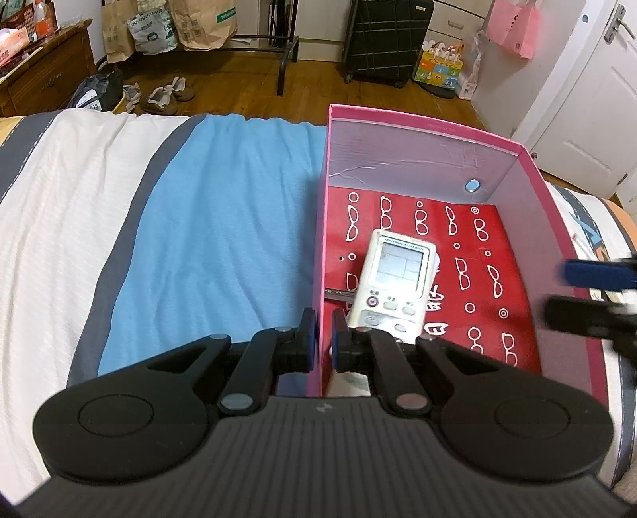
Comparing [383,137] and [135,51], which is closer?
[383,137]

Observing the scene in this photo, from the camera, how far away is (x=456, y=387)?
62 mm

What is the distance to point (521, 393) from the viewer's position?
55 millimetres

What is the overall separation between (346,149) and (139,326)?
0.245 m

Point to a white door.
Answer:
[589,80]

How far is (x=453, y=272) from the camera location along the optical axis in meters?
0.258

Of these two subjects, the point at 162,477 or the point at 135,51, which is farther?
the point at 135,51

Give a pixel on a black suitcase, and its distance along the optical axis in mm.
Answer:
(385, 40), 1104 mm

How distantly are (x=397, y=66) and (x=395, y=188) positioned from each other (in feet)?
4.182

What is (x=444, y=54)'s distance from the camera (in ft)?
4.124

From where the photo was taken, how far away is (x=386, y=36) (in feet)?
3.549

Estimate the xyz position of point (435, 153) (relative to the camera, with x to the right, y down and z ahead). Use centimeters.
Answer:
(10.9, -9.0, 26.2)

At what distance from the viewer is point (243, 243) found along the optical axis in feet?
0.897

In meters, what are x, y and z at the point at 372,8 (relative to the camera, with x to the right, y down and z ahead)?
(0.219, -1.025, 0.965)

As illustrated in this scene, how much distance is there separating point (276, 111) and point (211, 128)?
822mm

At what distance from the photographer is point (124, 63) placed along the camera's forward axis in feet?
3.707

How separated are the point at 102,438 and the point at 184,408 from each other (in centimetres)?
2.2

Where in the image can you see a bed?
[119, 223]

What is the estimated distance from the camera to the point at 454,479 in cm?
3.7

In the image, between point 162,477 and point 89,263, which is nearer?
point 162,477
